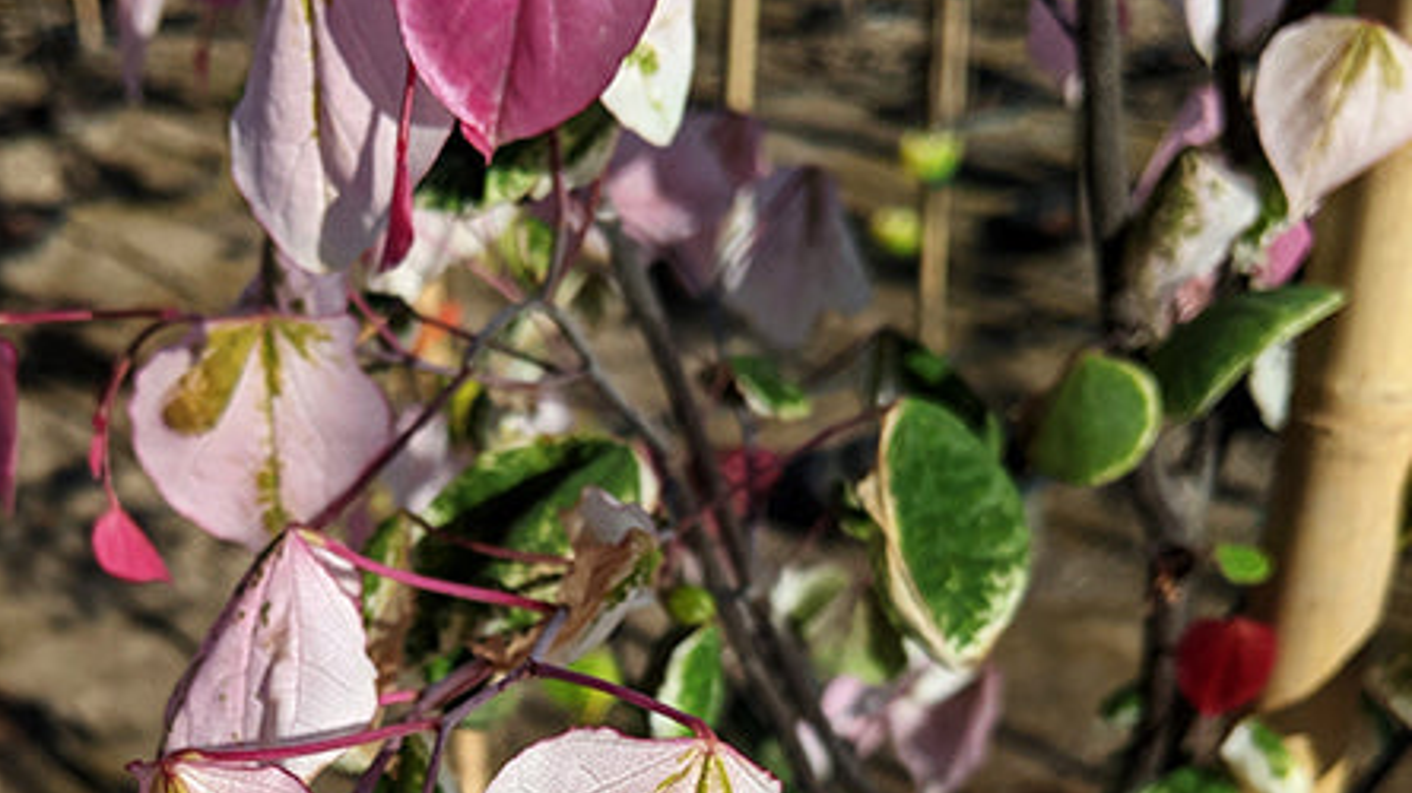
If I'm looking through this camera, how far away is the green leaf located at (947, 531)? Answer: 73.3 cm
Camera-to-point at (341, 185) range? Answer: 64.0 cm
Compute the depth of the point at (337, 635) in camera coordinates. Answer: 61.3 cm
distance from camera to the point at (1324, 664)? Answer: 80.1 cm
